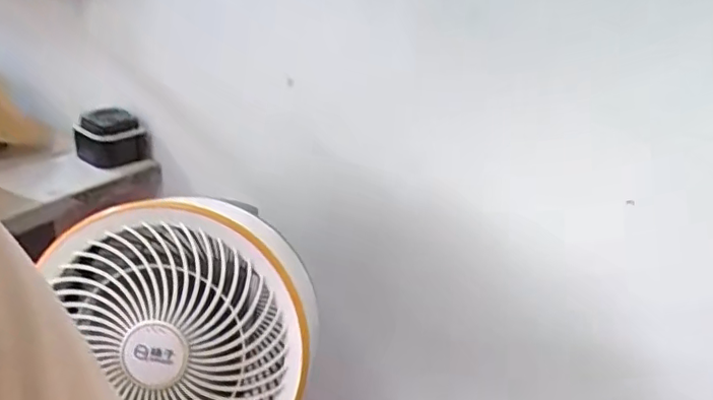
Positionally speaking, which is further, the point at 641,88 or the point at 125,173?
the point at 125,173

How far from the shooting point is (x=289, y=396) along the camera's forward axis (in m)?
0.470

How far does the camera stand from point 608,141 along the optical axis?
347 mm

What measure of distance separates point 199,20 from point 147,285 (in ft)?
0.804

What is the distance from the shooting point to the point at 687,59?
11.48 inches

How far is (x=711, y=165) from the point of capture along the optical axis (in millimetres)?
401

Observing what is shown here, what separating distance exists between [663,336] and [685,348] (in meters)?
0.026

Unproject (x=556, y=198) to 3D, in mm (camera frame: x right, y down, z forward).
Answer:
(147, -1, 417)

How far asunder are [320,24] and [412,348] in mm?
465

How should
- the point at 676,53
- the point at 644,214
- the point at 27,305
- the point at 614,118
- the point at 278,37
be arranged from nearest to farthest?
the point at 27,305 < the point at 676,53 < the point at 614,118 < the point at 278,37 < the point at 644,214

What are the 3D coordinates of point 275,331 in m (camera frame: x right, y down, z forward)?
(-0.065, 0.107, 0.461)

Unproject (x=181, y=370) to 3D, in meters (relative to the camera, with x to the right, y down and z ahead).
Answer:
(-0.141, 0.137, 0.457)

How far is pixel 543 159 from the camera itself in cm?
35.8

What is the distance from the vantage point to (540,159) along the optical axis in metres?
0.357

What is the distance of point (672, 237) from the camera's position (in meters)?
0.469

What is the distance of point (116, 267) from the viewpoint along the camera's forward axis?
0.458m

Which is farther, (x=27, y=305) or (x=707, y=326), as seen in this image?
(x=707, y=326)

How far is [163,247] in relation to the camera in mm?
459

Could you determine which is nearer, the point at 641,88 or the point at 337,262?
the point at 641,88

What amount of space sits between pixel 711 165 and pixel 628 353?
0.256m

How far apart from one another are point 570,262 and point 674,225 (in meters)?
0.088

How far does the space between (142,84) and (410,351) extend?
0.462 m

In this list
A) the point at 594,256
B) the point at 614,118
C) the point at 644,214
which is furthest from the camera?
the point at 594,256
